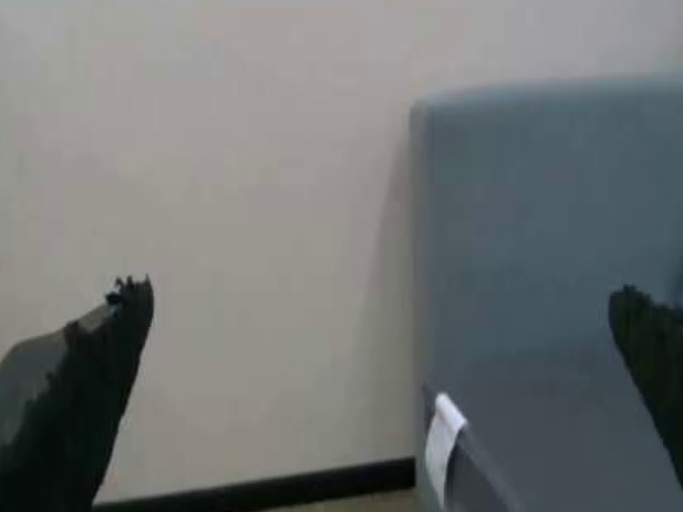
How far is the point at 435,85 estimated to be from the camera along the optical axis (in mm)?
937

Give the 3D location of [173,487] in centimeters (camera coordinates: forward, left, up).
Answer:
(99.1, 32.0, -32.9)

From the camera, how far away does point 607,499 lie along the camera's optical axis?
0.480m

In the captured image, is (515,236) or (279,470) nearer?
(515,236)

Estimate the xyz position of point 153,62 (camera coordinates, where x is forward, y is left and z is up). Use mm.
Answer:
(878, 305, 233)

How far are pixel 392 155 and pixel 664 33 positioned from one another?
1.657 ft

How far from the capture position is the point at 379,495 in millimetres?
1040

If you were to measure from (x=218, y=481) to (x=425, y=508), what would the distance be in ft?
1.283

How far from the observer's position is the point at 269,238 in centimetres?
94.5

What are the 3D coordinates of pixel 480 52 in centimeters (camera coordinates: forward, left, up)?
(93.6, -23.7, 25.8)

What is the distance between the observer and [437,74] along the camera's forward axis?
36.78 inches

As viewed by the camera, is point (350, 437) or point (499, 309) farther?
point (350, 437)

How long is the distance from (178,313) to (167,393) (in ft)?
0.387

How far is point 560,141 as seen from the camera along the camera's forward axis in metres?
0.820

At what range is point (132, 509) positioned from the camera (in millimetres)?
982

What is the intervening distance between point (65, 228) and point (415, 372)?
2.085 feet

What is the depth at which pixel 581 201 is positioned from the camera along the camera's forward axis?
2.702ft

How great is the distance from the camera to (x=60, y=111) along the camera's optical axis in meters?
0.872

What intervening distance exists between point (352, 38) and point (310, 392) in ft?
1.565

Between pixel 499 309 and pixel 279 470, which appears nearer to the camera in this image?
pixel 499 309

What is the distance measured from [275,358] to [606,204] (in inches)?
22.89
